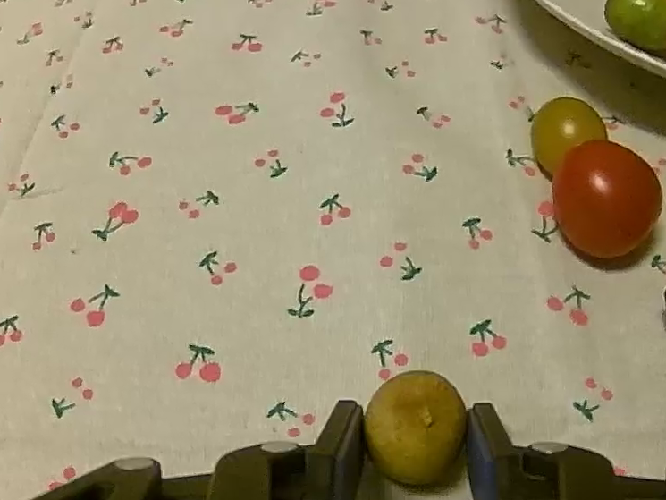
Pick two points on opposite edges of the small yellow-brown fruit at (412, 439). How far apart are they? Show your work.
Physical span ≈ 2.7 cm
Edges: (405, 487), (423, 370)
Span in the image = √((423 - 405)² + (487 - 370)²) = 118 px
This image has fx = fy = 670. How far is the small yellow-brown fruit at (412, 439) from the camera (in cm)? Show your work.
Distance = focal length · physical span / span in the image = 670 · 2.7 / 118 = 15.3 cm
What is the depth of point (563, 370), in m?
0.192
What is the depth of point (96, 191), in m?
0.223
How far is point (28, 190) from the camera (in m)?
0.221
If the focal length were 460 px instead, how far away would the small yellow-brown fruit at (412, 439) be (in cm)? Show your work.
Distance = focal length · physical span / span in the image = 460 · 2.7 / 118 = 10.5 cm
